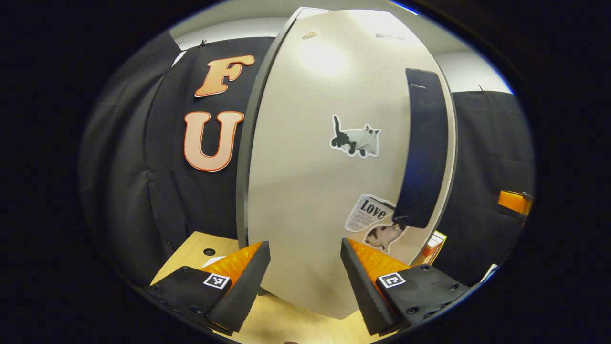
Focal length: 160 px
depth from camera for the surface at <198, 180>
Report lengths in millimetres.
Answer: 668 millimetres
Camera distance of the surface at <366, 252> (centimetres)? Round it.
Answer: 11 centimetres
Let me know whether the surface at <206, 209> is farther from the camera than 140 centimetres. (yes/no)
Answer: no
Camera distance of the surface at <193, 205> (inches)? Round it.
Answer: 27 inches
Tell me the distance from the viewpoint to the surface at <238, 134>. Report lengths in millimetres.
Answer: 671 millimetres
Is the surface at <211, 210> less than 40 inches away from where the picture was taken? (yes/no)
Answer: yes
